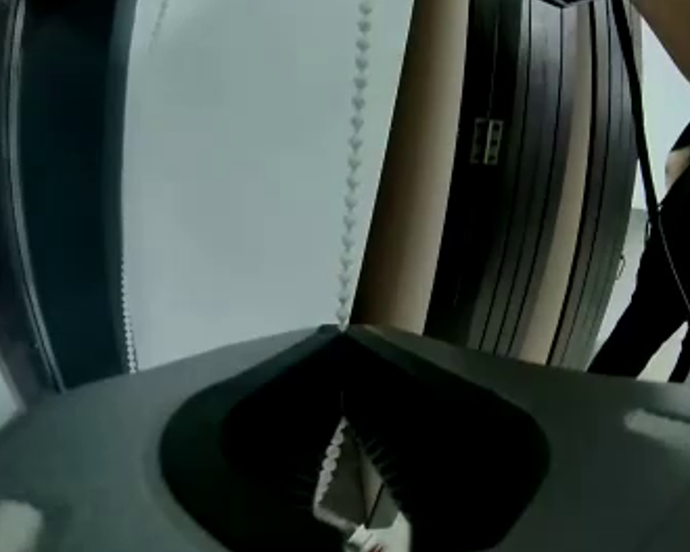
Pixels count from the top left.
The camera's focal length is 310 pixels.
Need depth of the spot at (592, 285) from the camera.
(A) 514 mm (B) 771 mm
(A)
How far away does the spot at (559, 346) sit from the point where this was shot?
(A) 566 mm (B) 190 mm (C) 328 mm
(A)
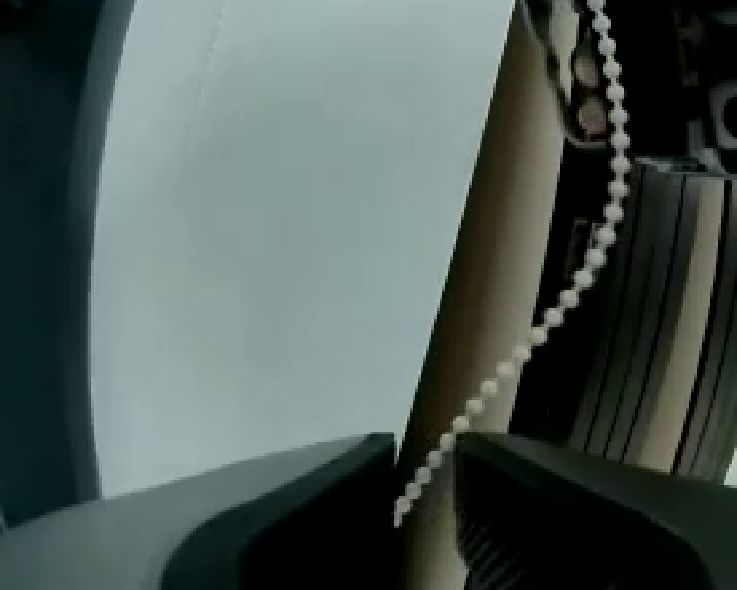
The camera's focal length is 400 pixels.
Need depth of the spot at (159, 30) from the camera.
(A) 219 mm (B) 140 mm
(A)
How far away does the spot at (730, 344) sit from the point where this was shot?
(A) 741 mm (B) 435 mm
(B)
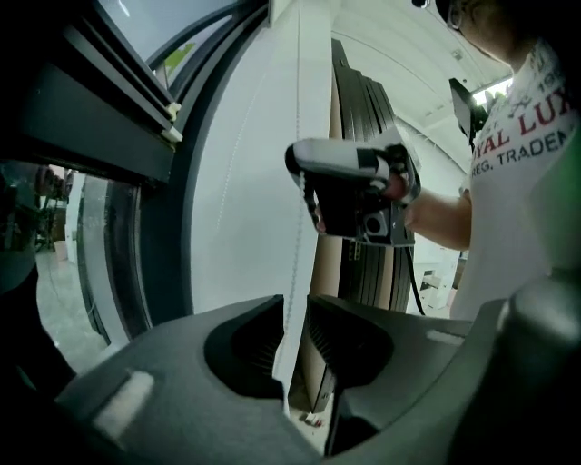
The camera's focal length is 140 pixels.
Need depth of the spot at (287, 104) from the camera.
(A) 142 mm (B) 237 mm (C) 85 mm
(B)
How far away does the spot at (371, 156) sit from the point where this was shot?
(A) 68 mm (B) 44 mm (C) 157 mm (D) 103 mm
(D)
